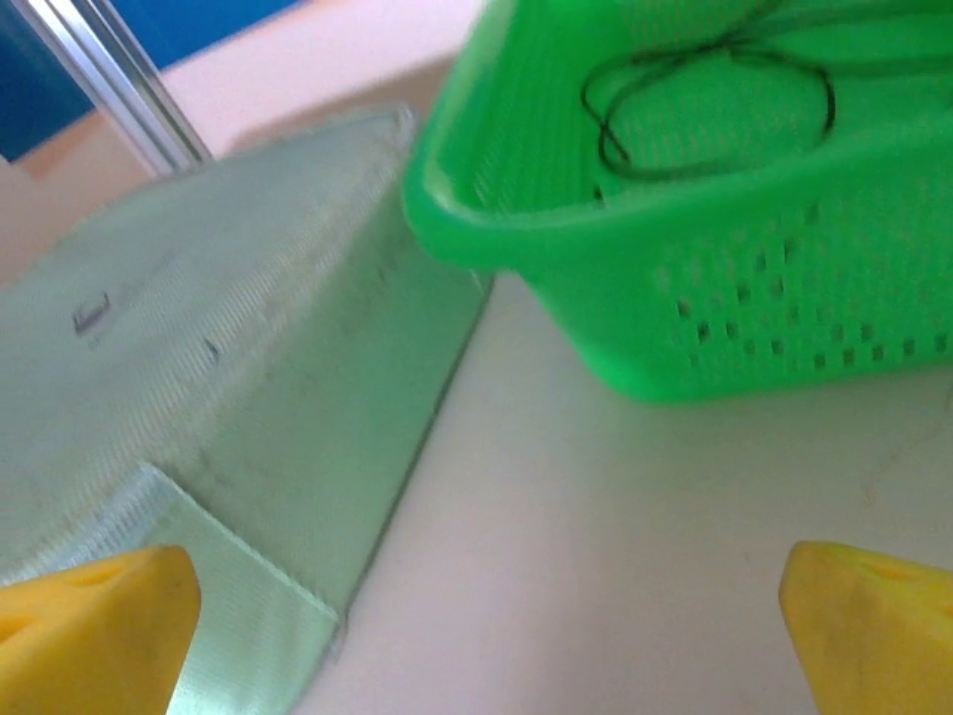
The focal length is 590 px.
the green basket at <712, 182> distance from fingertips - 83 millimeters
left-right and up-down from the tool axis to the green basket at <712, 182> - 43 millimeters to the right and 54 millimeters up
